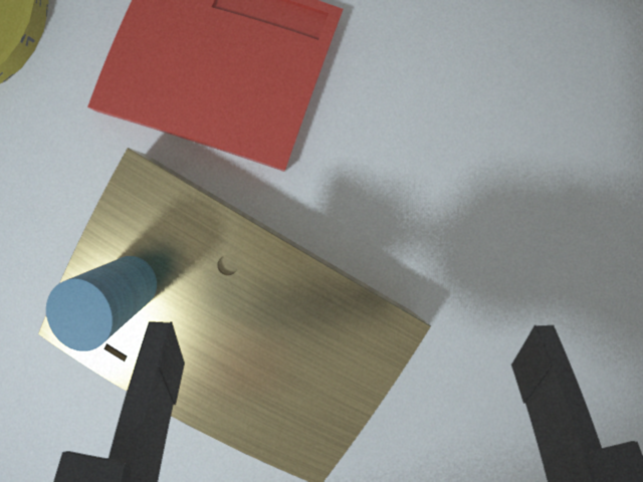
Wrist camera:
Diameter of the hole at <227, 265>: 10 mm
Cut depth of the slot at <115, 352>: 6 mm
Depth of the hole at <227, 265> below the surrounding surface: 4 mm
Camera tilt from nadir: 9°
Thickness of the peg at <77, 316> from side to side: 26 mm
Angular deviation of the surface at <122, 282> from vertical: 0°
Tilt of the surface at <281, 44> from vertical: 90°
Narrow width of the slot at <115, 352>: 5 mm
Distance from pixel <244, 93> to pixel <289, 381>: 145 mm
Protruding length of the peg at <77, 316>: 63 mm
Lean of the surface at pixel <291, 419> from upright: 90°
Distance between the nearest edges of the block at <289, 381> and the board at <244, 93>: 14 mm
